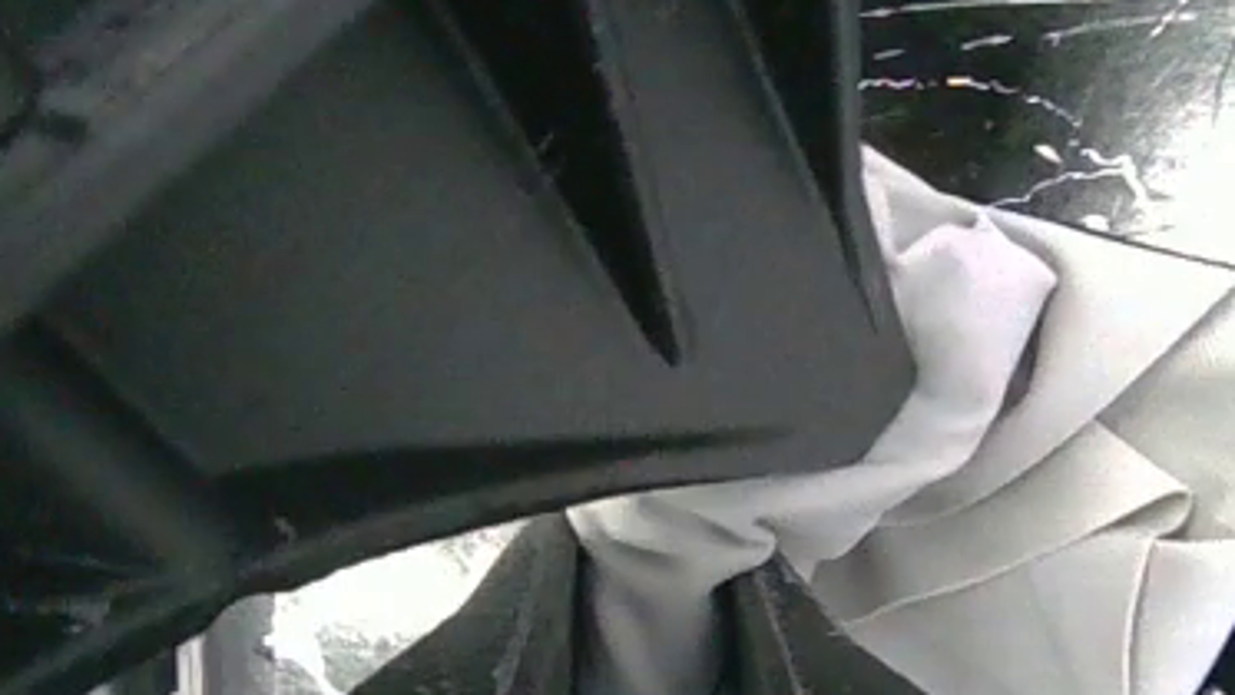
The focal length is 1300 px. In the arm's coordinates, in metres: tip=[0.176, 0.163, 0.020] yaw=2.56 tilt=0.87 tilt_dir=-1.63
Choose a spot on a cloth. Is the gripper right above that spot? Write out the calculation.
Cloth: pixel (1044, 544)
Spot straight below the gripper: (722, 533)
Offset right in the image: about 0.041 m
Offset up in the image: about 0.004 m
Image right, in the arm's axes = (cos(yaw), sin(yaw)) = (cos(2.56), sin(2.56)) = (-0.836, 0.549)
Image up, in the arm's axes = (-sin(yaw), cos(yaw)) = (-0.549, -0.836)
Move = offset right * image right + offset up * image up = 0.041 * (-0.836, 0.549) + 0.004 * (-0.549, -0.836) = (-0.036, 0.019) m
Goal = tip + move = (0.176, 0.163) + (-0.036, 0.019) = (0.140, 0.182) m
Distance to move = sqrt((-0.036)^2 + 0.019^2) = 0.041 m
Lined up (within 0.02 m)? 0.041 >= 0.02, so no
